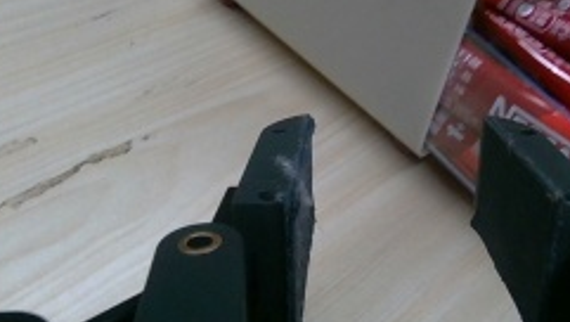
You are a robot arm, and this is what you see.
Depth estimate for the spot at pixel (225, 159), please. 8.4 inches
Of the two, the spot at pixel (91, 133) and the spot at pixel (407, 268), which one is farther back? The spot at pixel (91, 133)
quick check: the spot at pixel (258, 195) or the spot at pixel (199, 216) closer to cam? The spot at pixel (258, 195)
Depth reading at the spot at pixel (441, 50)? 6.0 inches
What distance is the spot at pixel (140, 285) from the camera at? 7.3 inches
What's the distance between the spot at pixel (441, 50) and the spot at pixel (140, 285)? 5.0 inches
